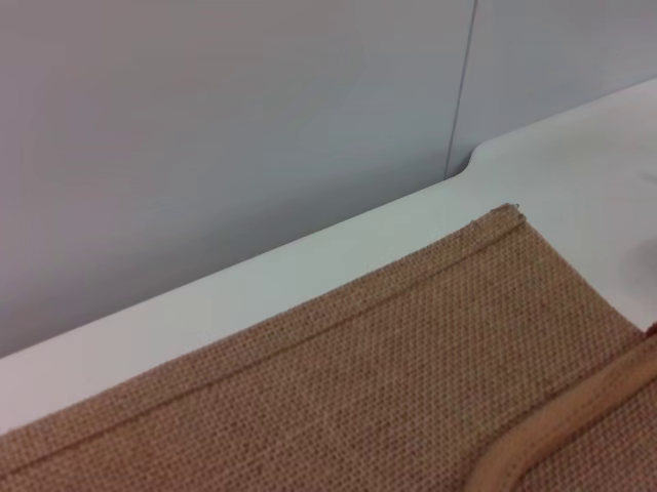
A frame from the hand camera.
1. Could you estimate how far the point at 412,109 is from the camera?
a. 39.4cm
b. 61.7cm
a.
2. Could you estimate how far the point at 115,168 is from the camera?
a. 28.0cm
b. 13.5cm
a.
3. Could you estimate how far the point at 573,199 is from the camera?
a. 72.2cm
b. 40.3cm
b.
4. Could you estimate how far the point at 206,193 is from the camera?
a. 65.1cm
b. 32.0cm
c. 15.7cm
b.
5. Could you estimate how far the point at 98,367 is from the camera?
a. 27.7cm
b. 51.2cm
a.
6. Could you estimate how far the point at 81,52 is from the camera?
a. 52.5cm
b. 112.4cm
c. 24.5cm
c.
